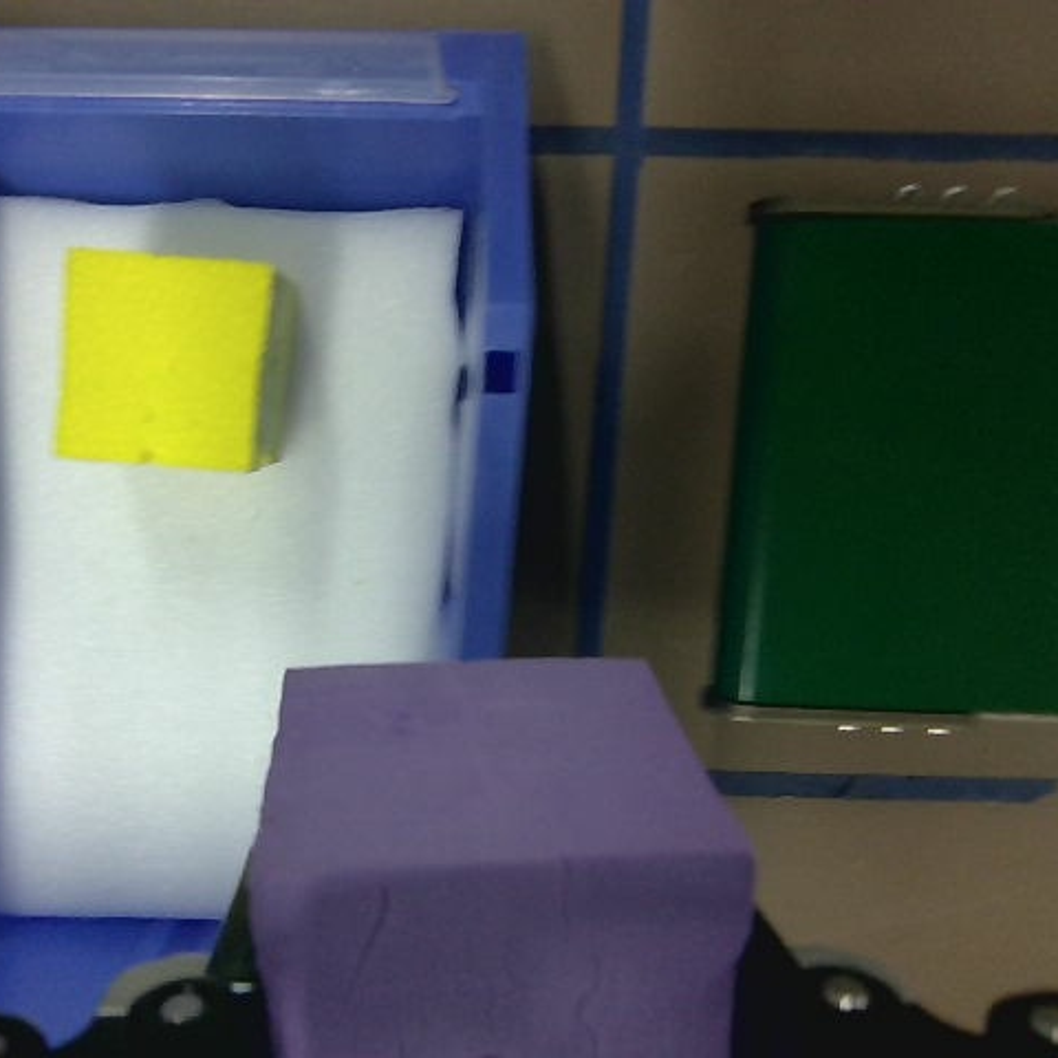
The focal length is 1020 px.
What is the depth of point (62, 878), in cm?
37.7
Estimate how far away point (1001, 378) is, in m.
0.307
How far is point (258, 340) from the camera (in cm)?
29.0
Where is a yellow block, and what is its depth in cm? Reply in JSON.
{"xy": [179, 342], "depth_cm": 29.1}
